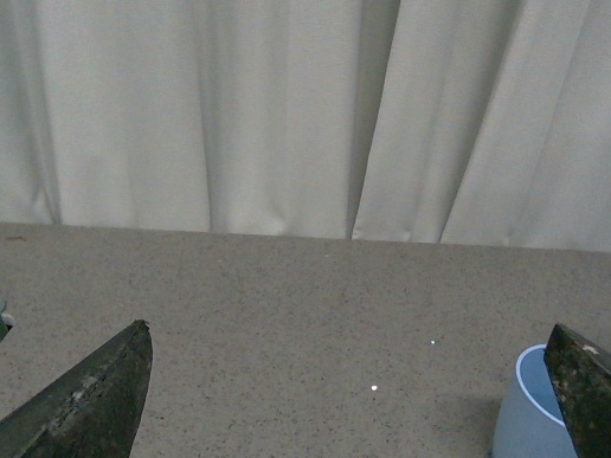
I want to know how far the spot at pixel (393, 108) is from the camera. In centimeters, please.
approximately 56.8cm

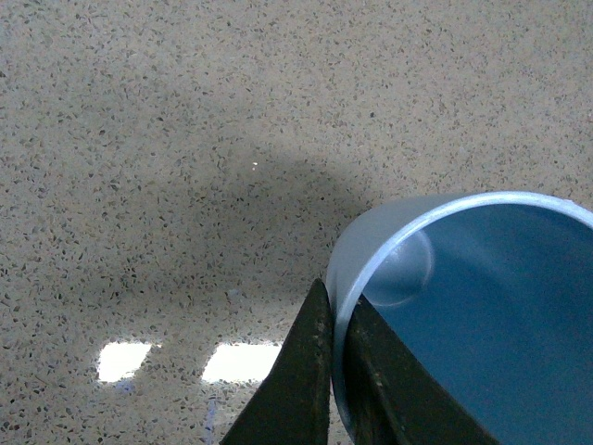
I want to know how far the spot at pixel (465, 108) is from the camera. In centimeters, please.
approximately 25.8cm

